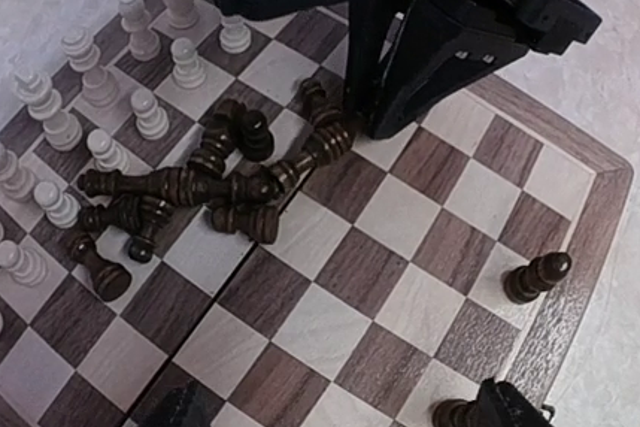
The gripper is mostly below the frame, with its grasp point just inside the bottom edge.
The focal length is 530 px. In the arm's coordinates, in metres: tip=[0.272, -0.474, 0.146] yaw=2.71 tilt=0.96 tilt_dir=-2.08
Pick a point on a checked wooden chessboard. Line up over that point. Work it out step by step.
Checked wooden chessboard: pixel (321, 339)
Spot straight below the gripper: (313, 412)
Offset right in the image ≈ 0.004 m
Offset up in the image ≈ 0.030 m
Image right, in the arm's axes = (cos(yaw), sin(yaw)) = (cos(2.71), sin(2.71)) = (-0.908, 0.418)
Image up, in the arm's axes = (-sin(yaw), cos(yaw)) = (-0.418, -0.908)
Move = offset right × image right + offset up × image up = 0.004 × (-0.908, 0.418) + 0.030 × (-0.418, -0.908) = (-0.016, -0.026) m
New position = tip + move = (0.272, -0.474) + (-0.016, -0.026) = (0.256, -0.500) m
Distance to move = √((-0.016)² + (-0.026)²) = 0.031 m
Lined up already (within 0.02 m)? 0.031 ≥ 0.02, so no
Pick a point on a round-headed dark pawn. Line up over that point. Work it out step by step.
Round-headed dark pawn: pixel (258, 142)
Spot straight below the gripper: (313, 412)
Offset right in the image ≈ -0.024 m
Offset up in the image ≈ 0.112 m
Image right, in the arm's axes = (cos(yaw), sin(yaw)) = (cos(2.71), sin(2.71)) = (-0.908, 0.418)
Image up, in the arm's axes = (-sin(yaw), cos(yaw)) = (-0.418, -0.908)
Move = offset right × image right + offset up × image up = -0.024 × (-0.908, 0.418) + 0.112 × (-0.418, -0.908) = (-0.025, -0.112) m
New position = tip + move = (0.272, -0.474) + (-0.025, -0.112) = (0.247, -0.586) m
Distance to move = √((-0.025)² + (-0.112)²) = 0.115 m
Lined up already (within 0.02 m)? 0.115 ≥ 0.02, so no
